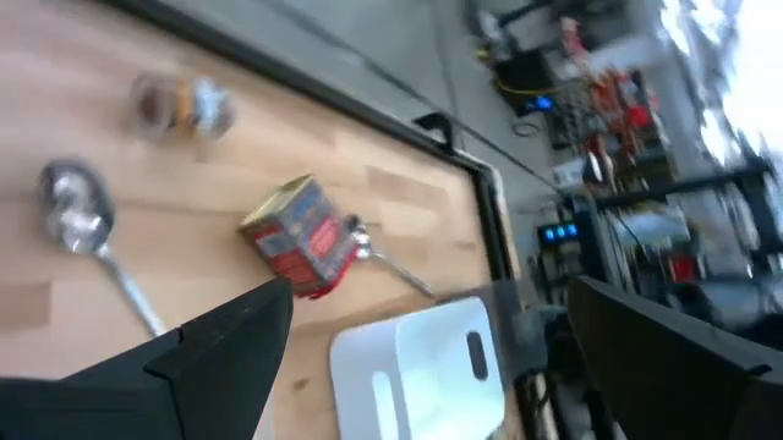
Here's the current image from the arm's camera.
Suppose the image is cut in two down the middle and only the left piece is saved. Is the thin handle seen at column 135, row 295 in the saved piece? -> yes
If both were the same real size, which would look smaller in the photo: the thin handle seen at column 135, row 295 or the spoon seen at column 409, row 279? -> the spoon
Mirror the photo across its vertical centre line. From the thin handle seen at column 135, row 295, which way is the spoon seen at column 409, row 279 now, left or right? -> left
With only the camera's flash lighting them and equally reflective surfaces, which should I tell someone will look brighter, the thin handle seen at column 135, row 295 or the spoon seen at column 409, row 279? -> the thin handle
